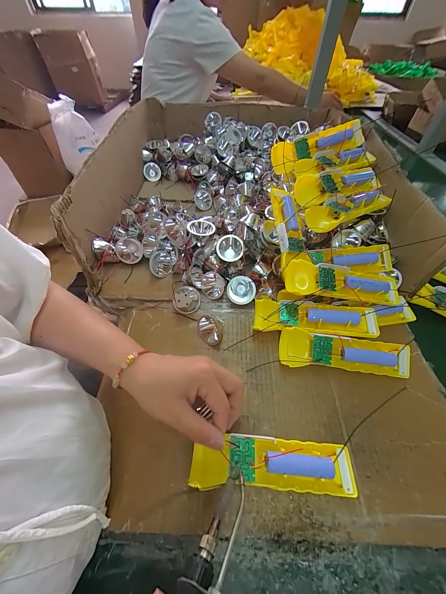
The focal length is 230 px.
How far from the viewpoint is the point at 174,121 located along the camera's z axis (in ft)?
1.804

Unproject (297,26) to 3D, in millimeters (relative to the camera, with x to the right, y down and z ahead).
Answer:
(272, -983, 817)

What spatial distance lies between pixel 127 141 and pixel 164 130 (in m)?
0.165

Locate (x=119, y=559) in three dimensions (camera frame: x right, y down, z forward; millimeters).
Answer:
(-95, 240, 206)

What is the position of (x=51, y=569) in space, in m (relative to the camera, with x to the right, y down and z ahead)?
(-0.114, 0.181, 0.149)

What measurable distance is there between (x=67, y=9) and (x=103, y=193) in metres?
1.616

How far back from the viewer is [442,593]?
0.184m

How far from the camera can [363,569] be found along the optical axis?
0.639ft

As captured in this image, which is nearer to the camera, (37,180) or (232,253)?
(232,253)

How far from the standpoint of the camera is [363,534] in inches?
8.04

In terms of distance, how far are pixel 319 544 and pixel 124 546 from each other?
0.587 ft

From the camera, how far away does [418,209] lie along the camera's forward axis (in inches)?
12.56

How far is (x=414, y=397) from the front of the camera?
10.57 inches

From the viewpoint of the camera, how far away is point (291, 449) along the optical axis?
0.232 m

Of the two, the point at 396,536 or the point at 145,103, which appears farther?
the point at 145,103

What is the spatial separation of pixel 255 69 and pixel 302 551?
993mm

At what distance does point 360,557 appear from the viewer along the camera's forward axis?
0.199m

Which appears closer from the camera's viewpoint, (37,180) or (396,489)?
(396,489)

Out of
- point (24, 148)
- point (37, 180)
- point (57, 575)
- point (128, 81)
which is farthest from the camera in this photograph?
point (128, 81)

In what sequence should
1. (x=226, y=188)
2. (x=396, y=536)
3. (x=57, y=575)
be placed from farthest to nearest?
(x=226, y=188)
(x=396, y=536)
(x=57, y=575)

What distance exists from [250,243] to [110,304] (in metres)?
0.253

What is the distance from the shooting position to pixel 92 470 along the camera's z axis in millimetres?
198

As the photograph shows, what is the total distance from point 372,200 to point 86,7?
1788 millimetres
